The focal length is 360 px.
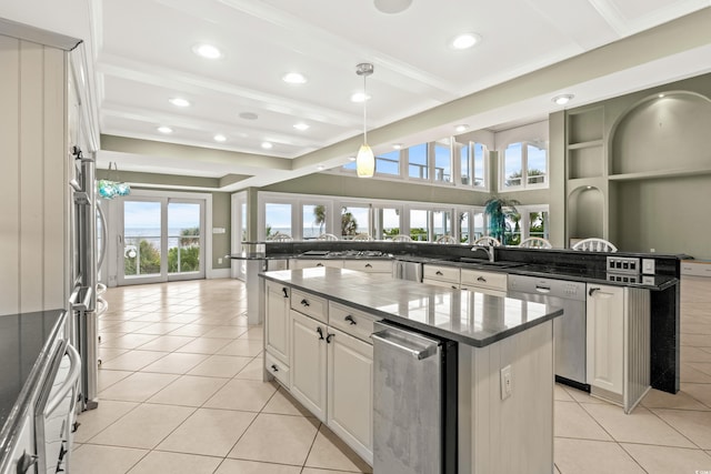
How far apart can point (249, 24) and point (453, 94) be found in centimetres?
208

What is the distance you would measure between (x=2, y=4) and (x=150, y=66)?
1532mm

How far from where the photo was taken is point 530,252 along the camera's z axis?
3793 millimetres

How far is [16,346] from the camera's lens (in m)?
1.21

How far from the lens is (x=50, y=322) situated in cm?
153

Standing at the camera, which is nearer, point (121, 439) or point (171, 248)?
point (121, 439)

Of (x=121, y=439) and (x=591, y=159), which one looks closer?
(x=121, y=439)

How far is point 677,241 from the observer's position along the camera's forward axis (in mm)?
7836

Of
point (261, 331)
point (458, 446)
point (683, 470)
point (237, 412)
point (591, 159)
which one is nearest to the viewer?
point (458, 446)

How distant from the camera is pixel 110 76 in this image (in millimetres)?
3105

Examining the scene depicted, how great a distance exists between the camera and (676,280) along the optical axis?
2604 millimetres

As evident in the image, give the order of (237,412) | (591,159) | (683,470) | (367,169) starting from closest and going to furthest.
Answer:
(683,470) < (237,412) < (367,169) < (591,159)

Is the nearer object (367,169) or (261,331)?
(367,169)

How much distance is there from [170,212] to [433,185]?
730 cm

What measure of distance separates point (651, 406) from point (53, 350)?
11.4 ft

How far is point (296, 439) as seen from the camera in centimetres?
218

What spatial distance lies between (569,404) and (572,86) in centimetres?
242

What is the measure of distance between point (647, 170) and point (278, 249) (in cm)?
802

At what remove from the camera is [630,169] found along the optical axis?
7.99 m

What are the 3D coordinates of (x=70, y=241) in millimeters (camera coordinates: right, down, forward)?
(-1473, 23, 1858)

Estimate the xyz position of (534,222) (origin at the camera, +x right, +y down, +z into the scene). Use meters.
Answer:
(5.96, -0.48, 11.95)

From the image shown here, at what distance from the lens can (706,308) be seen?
5.27 metres

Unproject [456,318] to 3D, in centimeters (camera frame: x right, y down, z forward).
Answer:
(44, 35, 157)
